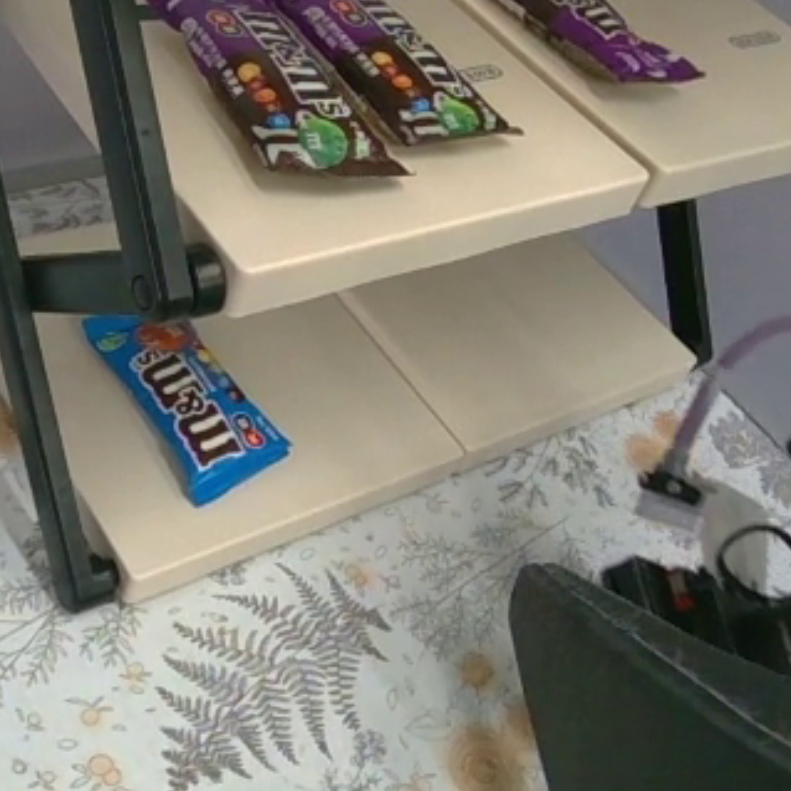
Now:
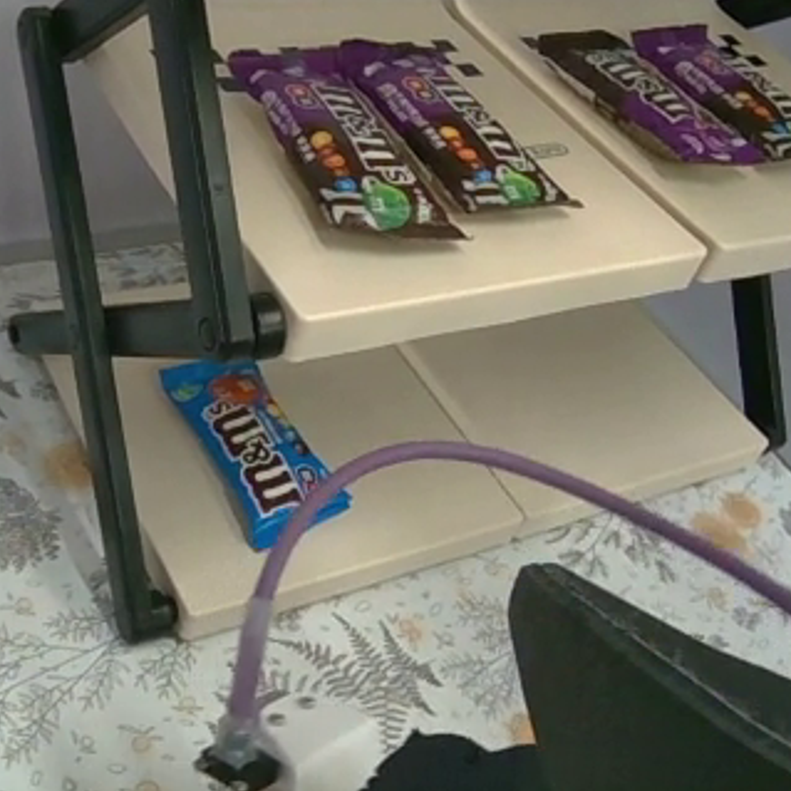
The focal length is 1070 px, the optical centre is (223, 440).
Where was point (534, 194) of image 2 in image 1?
[473, 123]
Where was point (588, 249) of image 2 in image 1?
[530, 179]
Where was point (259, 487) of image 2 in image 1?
[195, 439]
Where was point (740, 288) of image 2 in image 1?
[665, 205]
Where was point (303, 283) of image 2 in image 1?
[241, 232]
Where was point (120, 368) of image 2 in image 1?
[41, 322]
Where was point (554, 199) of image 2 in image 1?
[493, 127]
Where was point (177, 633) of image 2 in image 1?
[119, 597]
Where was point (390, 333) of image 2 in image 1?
[335, 280]
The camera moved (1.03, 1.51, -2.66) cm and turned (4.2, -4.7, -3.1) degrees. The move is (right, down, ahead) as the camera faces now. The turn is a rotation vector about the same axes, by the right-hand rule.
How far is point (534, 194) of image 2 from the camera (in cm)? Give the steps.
Match in image 1: (473, 123)
Lens distortion: small
Corrected for the turn = (473, 123) rotated by (-4.2, 4.7, 3.1) degrees = (577, 217)
Parallax in x = 577 - 534 = 43 px
Pixels from centre = 577 - 223 = 354 px
Depth = (focal length * move right - pixels from centre * move ahead) / parallax = (1070 * 1.03 - 354 * (-2.66)) / 43 = (1102.1 - (-941.64)) / 43 = 2043.74 / 43 = 47.5 cm
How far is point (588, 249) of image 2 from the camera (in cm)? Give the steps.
Match in image 1: (530, 179)
Lens distortion: small
Corrected for the turn = (530, 179) rotated by (-4.2, 4.7, 3.1) degrees = (634, 274)
Parallax in x = 634 - 588 = 46 px
Pixels from centre = 634 - 223 = 411 px
Depth = (focal length * move right - pixels from centre * move ahead) / parallax = (1070 * 1.03 - 411 * (-2.66)) / 46 = (1102.1 - (-1093.26)) / 46 = 2195.36 / 46 = 47.7 cm
